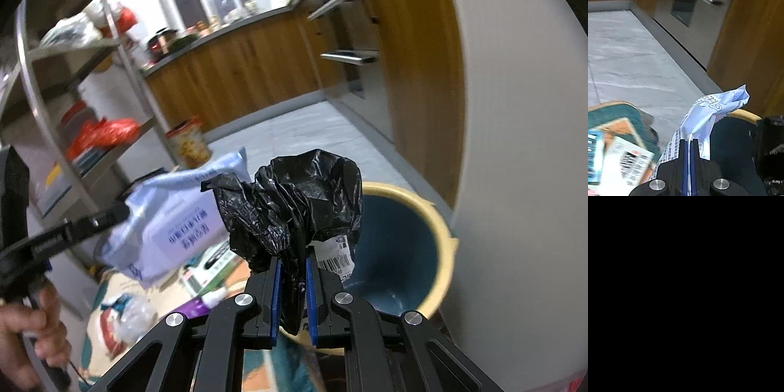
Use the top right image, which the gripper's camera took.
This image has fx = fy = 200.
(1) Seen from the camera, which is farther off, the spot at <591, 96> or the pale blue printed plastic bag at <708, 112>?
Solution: The spot at <591, 96>
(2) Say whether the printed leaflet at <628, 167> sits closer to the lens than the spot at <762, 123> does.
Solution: No
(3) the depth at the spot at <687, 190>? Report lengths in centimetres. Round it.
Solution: 8 centimetres
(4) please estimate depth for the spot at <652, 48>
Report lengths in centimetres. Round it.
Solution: 110 centimetres
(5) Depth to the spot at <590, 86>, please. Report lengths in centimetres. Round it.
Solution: 75 centimetres
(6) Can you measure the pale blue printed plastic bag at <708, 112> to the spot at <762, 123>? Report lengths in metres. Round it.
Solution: 0.07 metres
